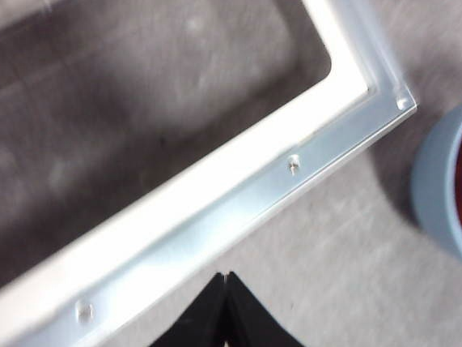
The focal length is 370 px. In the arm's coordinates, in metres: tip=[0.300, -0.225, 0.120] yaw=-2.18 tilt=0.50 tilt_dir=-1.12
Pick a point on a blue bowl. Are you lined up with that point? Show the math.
Blue bowl: pixel (433, 193)
Where the gripper would land: (198, 263)
Error right in the image ≈ 0.144 m
Error up in the image ≈ 0.036 m
Image right, in the arm's axes = (cos(yaw), sin(yaw)) = (cos(-2.18), sin(-2.18)) = (-0.572, -0.820)
Image up, in the arm's axes = (-sin(yaw), cos(yaw)) = (0.820, -0.572)
Move = error right · image right + error up · image up = 0.144 · (-0.572, -0.820) + 0.036 · (0.820, -0.572) = (-0.053, -0.139) m
Goal = tip + move = (0.300, -0.225) + (-0.053, -0.139) = (0.247, -0.364) m
Distance to move = √((-0.053)² + (-0.139)²) = 0.149 m
Lined up (within 0.02 m)? 0.149 ≥ 0.02, so no
